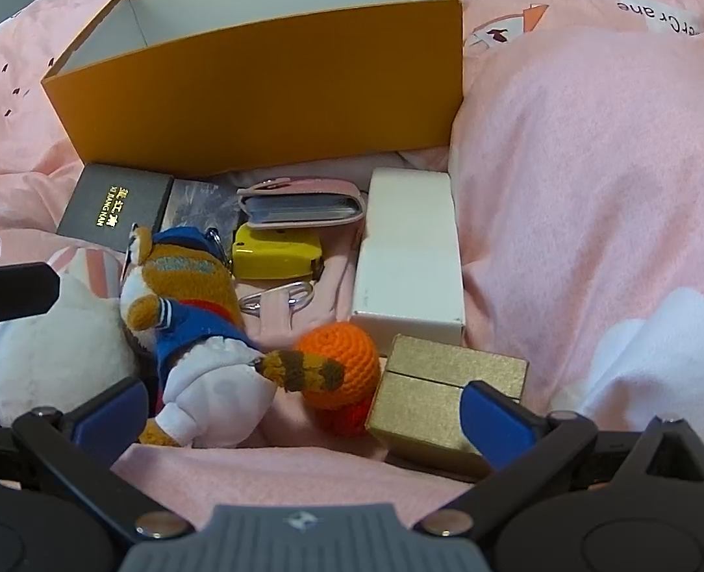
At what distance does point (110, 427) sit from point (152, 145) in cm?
29.9

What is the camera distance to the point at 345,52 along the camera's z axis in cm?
29.5

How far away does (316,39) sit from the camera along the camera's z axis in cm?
28.5

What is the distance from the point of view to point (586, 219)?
213mm

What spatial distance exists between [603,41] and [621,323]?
189 mm

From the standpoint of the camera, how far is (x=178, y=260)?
0.742 ft

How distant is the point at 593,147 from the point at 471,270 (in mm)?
100

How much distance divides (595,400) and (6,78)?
2.500 ft

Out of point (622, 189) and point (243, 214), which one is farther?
point (243, 214)

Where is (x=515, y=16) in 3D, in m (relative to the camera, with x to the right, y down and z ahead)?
(0.159, -0.248, 0.387)

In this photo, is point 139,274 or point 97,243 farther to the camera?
point 97,243

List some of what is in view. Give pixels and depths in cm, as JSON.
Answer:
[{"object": "orange box", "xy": [262, 91], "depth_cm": 31.4}, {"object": "tiger plush", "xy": [197, 324], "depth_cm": 19.8}]

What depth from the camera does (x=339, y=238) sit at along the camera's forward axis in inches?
12.14

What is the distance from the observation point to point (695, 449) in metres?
0.073

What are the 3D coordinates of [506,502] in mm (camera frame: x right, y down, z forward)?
(23, 32, 65)

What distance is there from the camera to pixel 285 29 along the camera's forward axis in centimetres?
27.8

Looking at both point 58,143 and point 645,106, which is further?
point 58,143

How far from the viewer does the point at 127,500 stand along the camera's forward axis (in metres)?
0.060
